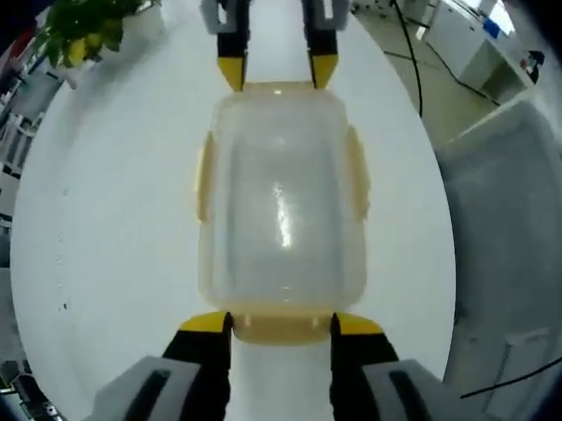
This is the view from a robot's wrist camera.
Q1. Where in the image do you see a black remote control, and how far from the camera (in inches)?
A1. Not found.

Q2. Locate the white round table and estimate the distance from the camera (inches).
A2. x=107, y=218, 8 in

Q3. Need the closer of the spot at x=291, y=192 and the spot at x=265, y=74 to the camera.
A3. The spot at x=291, y=192.

